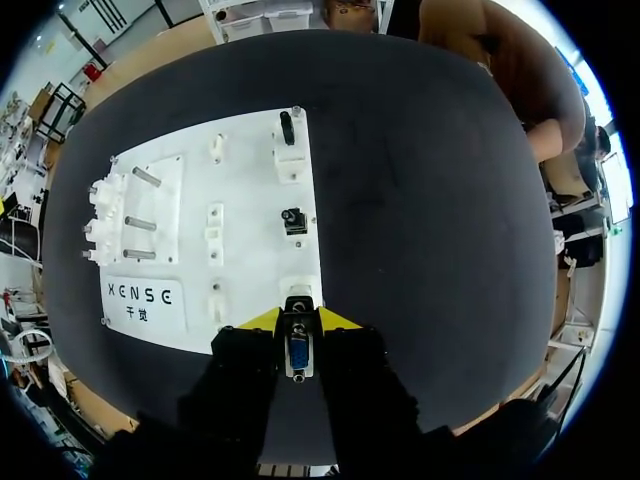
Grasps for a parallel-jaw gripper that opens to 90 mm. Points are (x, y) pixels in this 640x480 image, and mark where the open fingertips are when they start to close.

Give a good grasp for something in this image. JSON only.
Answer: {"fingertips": [[203, 150], [232, 145]]}

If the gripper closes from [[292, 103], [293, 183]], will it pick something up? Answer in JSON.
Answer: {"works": true}

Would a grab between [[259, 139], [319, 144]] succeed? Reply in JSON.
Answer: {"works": true}

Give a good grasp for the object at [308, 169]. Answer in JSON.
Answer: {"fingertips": [[267, 145], [311, 133]]}

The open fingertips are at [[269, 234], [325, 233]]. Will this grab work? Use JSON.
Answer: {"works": true}

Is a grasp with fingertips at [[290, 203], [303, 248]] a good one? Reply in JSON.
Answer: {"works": true}

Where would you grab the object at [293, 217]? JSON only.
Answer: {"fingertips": [[273, 230], [319, 220]]}

